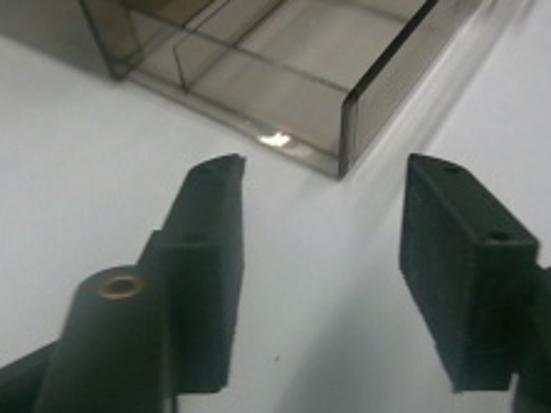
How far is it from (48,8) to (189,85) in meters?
0.054

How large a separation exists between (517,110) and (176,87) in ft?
0.374

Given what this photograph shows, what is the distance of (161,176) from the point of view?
167 mm

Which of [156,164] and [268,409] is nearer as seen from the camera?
[268,409]

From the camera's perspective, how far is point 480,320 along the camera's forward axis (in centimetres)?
7.7

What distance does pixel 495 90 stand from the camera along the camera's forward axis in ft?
0.579

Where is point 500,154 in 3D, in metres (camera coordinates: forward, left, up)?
(0.159, -0.068, 0.016)

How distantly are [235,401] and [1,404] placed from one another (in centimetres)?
6.8

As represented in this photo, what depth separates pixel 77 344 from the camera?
0.063 meters

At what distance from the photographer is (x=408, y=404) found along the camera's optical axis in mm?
118

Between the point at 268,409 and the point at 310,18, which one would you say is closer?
the point at 268,409

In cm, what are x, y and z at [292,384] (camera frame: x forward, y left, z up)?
(12.3, -0.4, -4.1)

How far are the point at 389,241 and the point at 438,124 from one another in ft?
0.157

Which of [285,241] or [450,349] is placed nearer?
[450,349]

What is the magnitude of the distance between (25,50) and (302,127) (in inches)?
4.95

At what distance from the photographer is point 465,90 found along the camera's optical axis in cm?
17.8

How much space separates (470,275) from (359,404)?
5.6cm

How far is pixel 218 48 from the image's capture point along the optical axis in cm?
15.7

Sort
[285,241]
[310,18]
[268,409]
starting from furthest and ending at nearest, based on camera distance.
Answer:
[310,18] → [285,241] → [268,409]

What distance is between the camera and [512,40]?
0.191 metres

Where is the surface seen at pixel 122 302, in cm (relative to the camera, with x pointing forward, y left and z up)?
(7.0, 2.0, -1.3)

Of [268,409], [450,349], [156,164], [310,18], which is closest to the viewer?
[450,349]

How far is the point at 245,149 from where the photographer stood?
6.71 inches
